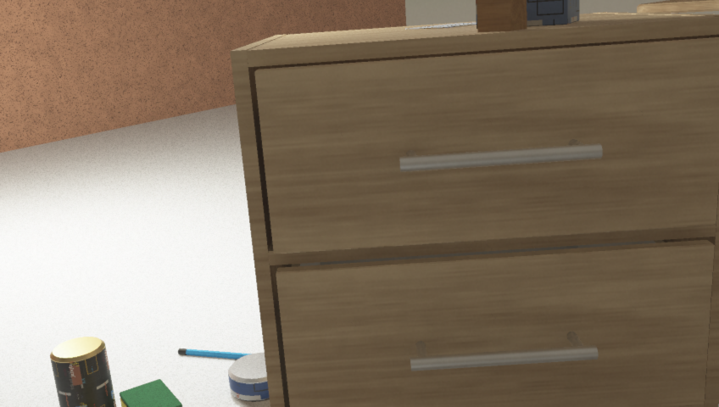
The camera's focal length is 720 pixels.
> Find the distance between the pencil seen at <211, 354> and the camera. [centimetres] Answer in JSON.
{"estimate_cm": 111.3}
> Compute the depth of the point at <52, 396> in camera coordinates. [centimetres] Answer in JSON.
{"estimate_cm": 103.3}
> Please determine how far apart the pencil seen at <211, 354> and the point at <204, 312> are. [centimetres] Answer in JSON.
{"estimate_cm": 18.7}
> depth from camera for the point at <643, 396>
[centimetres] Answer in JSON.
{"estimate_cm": 59.5}
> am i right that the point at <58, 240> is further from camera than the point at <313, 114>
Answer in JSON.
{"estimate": true}
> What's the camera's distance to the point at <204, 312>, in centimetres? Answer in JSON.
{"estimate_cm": 128.9}
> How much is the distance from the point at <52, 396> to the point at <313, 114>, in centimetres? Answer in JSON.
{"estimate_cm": 73.2}
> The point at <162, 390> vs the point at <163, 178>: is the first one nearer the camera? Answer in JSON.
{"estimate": true}
